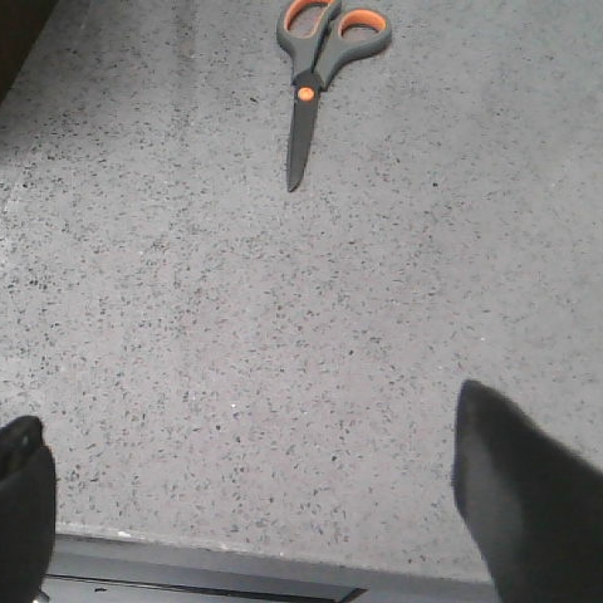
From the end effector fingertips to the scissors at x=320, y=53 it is 370mm.
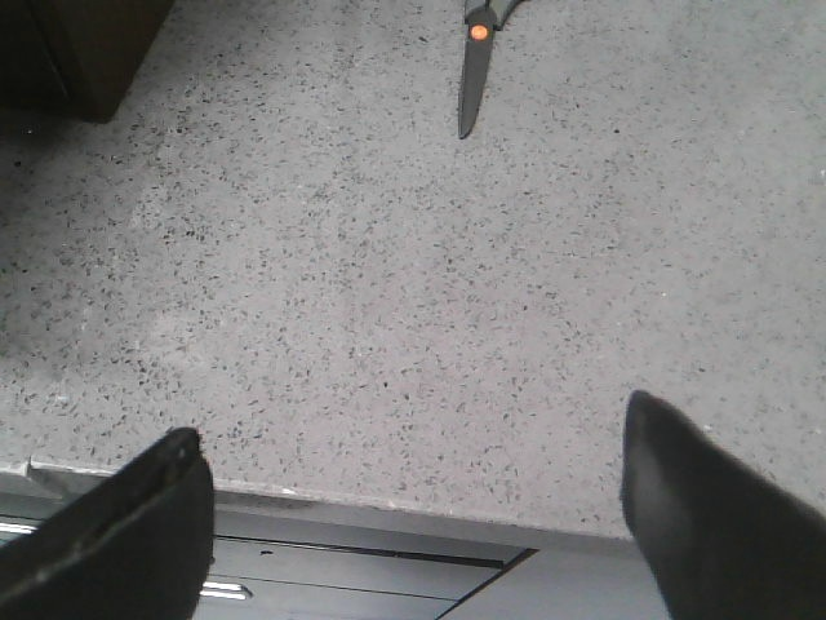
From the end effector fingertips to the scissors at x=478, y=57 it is 309mm.
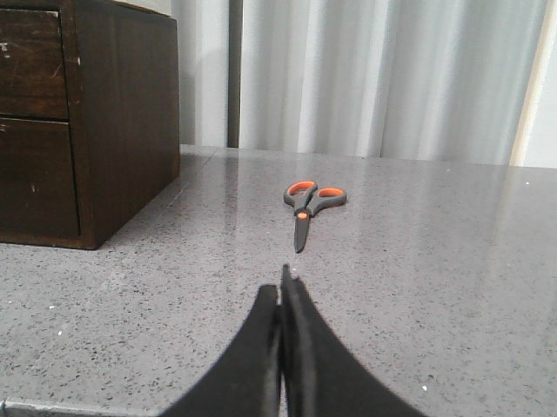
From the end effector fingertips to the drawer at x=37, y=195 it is 321mm.
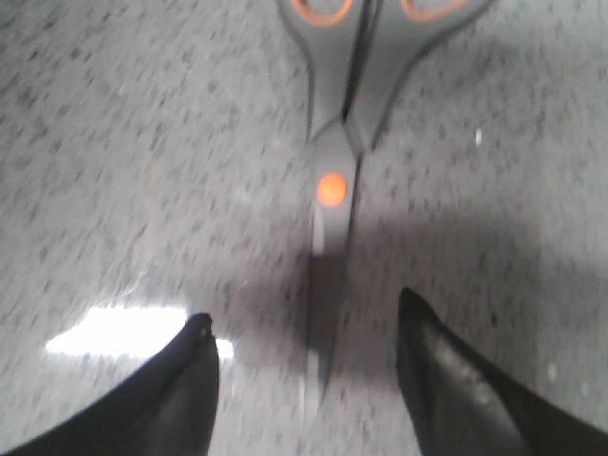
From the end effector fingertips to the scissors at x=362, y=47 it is 103mm.
